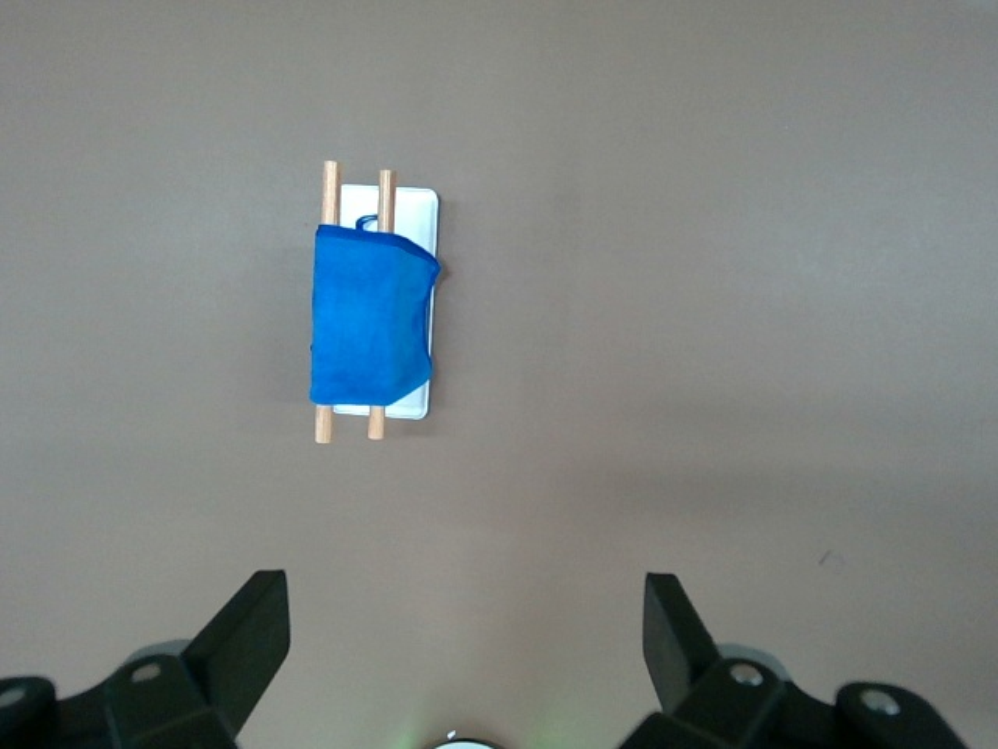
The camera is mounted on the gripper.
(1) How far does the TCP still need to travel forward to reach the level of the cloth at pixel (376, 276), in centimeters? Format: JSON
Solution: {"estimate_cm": 37.3}
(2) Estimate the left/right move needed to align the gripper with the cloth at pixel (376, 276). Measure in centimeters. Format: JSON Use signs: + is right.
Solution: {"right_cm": -10.1}
